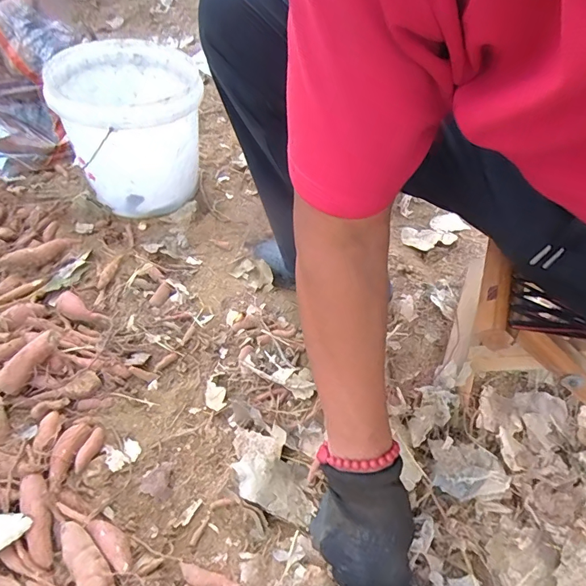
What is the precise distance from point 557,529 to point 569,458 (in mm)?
90

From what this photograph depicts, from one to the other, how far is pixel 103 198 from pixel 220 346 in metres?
0.39

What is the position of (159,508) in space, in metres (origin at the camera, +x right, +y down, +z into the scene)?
(-0.146, 0.235, 0.467)

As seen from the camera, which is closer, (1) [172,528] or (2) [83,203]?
(1) [172,528]

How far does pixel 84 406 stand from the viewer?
20.89 inches

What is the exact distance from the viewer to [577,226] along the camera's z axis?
0.947 feet

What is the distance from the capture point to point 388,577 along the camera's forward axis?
351mm

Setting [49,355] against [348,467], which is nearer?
[348,467]

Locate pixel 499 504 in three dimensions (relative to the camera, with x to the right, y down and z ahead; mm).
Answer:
(227, 233, 472)

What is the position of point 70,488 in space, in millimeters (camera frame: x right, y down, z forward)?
(-241, 211, 463)

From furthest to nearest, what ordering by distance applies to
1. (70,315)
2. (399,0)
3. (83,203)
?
(83,203) → (70,315) → (399,0)

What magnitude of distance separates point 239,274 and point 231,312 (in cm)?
8.8

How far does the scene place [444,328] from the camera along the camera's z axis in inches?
25.27

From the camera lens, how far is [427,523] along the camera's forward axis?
461mm

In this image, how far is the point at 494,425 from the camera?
0.55 m

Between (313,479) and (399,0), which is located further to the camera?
(313,479)

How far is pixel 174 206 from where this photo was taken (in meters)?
0.82

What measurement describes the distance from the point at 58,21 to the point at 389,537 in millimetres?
1110

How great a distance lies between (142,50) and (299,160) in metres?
0.71

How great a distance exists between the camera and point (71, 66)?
745 millimetres

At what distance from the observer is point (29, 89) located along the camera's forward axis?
36.14 inches

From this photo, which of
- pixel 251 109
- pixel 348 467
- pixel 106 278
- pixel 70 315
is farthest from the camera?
pixel 106 278

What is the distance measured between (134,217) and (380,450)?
25.43 inches
